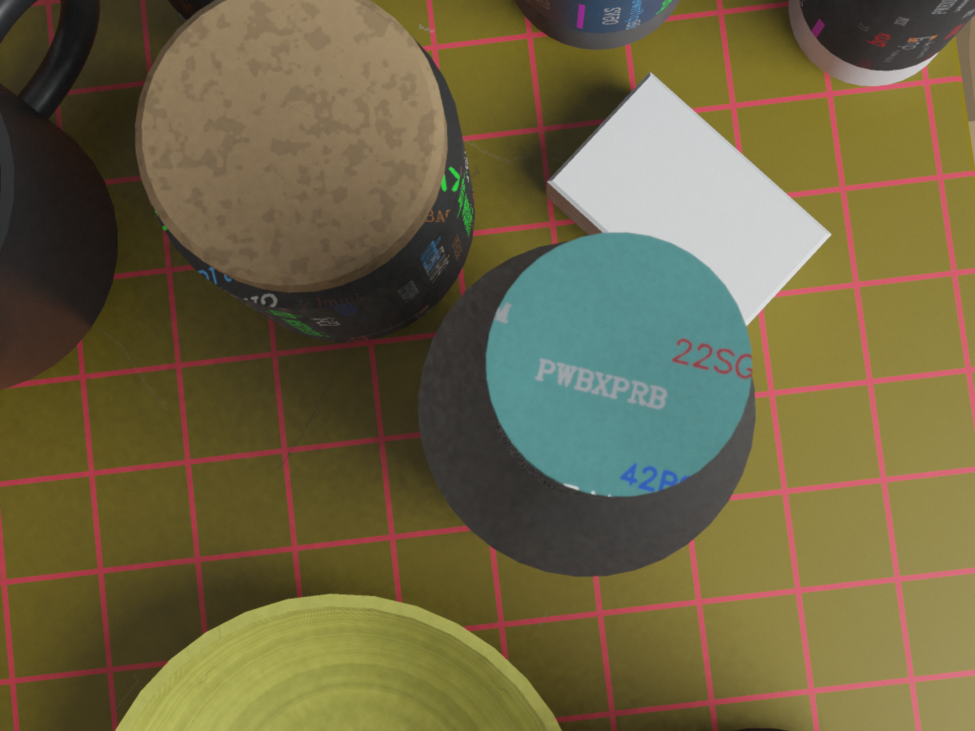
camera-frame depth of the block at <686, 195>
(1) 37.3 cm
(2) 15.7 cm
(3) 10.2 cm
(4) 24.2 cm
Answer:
1
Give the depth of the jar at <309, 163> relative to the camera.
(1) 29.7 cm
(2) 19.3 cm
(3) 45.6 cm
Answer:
1
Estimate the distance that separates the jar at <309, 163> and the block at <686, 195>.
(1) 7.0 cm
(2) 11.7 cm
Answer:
2
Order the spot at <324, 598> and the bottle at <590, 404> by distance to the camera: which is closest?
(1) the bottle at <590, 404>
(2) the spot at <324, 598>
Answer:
1
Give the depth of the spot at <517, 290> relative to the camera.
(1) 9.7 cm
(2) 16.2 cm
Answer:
2
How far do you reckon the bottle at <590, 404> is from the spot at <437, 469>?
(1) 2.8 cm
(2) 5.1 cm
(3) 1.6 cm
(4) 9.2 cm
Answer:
4
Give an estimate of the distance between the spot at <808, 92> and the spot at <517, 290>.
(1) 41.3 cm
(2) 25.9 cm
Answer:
2
